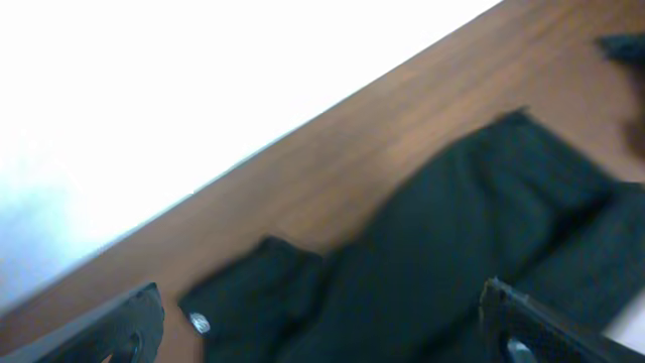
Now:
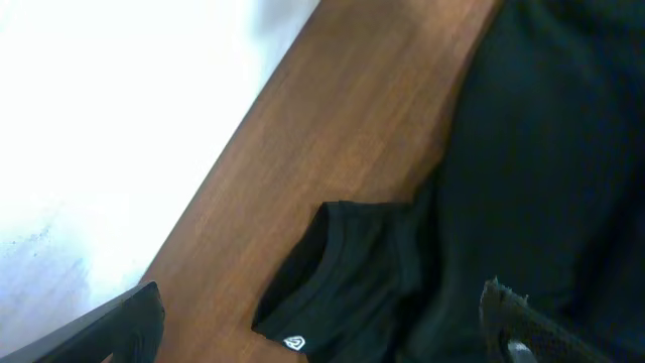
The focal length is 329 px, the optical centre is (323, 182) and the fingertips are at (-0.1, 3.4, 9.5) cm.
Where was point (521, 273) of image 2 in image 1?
[375, 337]
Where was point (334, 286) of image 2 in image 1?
[247, 292]
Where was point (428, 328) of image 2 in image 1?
[296, 348]
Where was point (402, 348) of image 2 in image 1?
[272, 360]
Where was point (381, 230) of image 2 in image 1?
[296, 267]
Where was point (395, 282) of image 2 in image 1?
[290, 305]
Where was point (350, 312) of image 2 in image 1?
[249, 316]
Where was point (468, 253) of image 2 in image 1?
[345, 306]
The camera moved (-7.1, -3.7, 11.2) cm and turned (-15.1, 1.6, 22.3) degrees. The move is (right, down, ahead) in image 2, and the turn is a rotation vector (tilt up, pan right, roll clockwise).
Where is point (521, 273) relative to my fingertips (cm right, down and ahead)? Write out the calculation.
Match in image 1: (375, 337)
Lens distortion: small
Corrected for the turn = (375, 337) rotated by (15.1, -1.6, -22.3) degrees = (397, 216)
Parallax in x = 397 - 521 = -124 px
Pixels from centre = 397 - 323 = 74 px
Depth = (focal length * move right - pixels from centre * move ahead) / parallax = (329 * (-7.1) - 74 * 11.2) / (-124) = (-2335.9 - 828.8) / (-124) = -3164.7 / (-124) = 25.5 cm
Right of the camera: about 15.6 cm
Down from the camera: about 7.2 cm
From the fingertips = (right, down, depth) - fingertips = (15.6, 7.2, 25.5) - (-0.1, 3.4, 9.5) = (15.7, 3.8, 16.0) cm
If I closed now, would that point be between the fingertips? no
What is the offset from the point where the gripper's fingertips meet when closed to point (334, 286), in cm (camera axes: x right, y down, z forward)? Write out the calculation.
Match in image 1: (247, 292)
Lens distortion: small
Corrected for the turn = (247, 292) rotated by (15.1, -1.6, -22.3) degrees = (271, 225)
Parallax in x = 271 - 334 = -63 px
Pixels from centre = 271 - 323 = -52 px
Depth = (focal length * move right - pixels from centre * move ahead) / parallax = (329 * (-7.1) - (-52) * 11.2) / (-63) = (-2335.9 - (-582.4)) / (-63) = -1753.5 / (-63) = 27.8 cm
Right of the camera = (x - centre x) * depth / focal length = (334 - 323) * 27.8 / 329 = 0.9 cm
Down from the camera = (y - centre y) * depth / focal length = (286 - 182) * 27.8 / 329 = 8.8 cm
From the fingertips = (right, down, depth) - fingertips = (0.9, 8.8, 27.8) - (-0.1, 3.4, 9.5) = (1.0, 5.4, 18.3) cm
If I closed now, would that point be between the fingertips? no
